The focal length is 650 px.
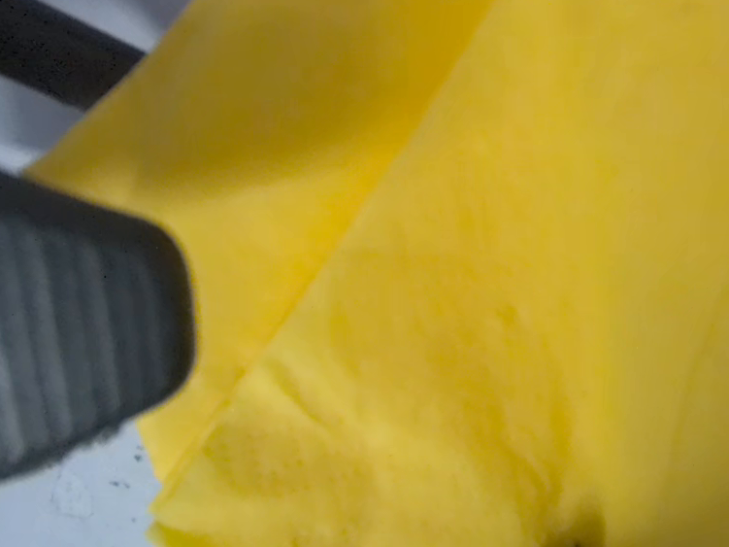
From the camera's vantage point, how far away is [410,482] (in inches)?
3.80

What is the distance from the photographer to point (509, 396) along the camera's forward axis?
3.31 inches

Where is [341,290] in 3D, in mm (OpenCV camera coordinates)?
(-2, 2, 91)

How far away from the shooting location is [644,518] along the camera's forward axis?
69 millimetres

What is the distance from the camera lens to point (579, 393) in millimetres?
77

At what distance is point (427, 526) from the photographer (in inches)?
3.85

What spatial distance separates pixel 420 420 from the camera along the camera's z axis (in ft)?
0.302

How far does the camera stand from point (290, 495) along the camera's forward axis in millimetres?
104

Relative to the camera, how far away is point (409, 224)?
3.26 inches

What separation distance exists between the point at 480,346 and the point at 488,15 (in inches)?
1.50

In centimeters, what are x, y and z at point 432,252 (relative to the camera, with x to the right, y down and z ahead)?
(0.9, -0.3, 8.2)

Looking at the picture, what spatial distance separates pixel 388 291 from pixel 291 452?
0.094 feet

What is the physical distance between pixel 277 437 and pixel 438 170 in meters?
0.045

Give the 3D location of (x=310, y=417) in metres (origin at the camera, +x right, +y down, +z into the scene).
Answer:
(-0.006, 0.019, 0.099)

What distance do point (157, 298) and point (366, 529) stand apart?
55 mm

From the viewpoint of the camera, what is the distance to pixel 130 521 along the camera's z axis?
0.170 m
